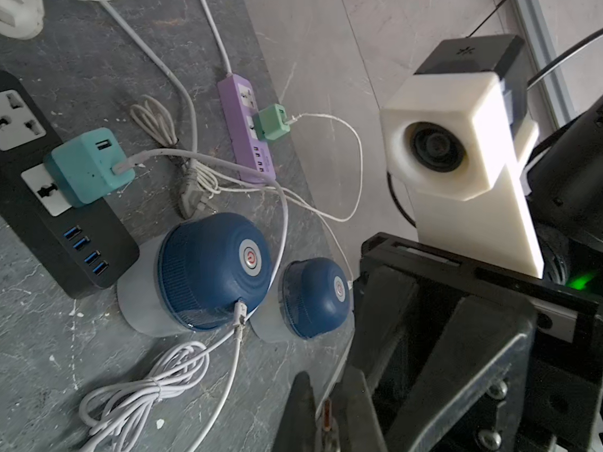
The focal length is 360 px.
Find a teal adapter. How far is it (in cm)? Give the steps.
Pixel: (80, 162)
Edges: (57, 184), (121, 148)
Span in the image = sqrt((121 - 57)**2 + (184 - 148)**2) = 73 px
Real span ~ 5.0 cm
Depth = focal length * real span / span in the image = 360 * 5.0 / 73 = 24.7 cm
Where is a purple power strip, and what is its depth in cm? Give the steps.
Pixel: (236, 92)
Edges: (231, 74), (256, 170)
Span in the image = sqrt((256 - 231)**2 + (170 - 74)**2) = 99 px
Real span ~ 14.0 cm
Depth = focal length * real span / span in the image = 360 * 14.0 / 99 = 50.9 cm
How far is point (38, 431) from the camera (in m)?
0.23
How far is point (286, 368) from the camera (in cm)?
48.3
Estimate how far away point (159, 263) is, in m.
0.28
